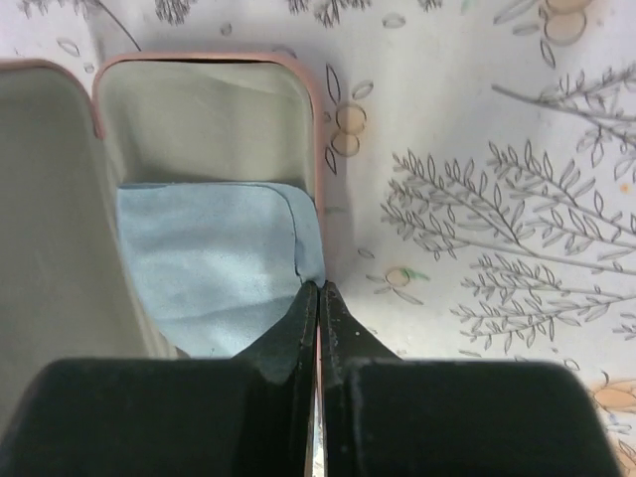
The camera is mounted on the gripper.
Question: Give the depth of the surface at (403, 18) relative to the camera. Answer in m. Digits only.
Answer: 0.10

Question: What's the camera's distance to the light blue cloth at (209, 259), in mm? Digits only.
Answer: 143

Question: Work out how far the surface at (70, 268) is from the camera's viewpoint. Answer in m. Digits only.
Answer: 0.14

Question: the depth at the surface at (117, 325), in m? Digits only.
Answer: 0.16

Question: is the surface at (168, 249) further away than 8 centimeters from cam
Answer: yes

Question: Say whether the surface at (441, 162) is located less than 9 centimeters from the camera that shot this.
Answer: no

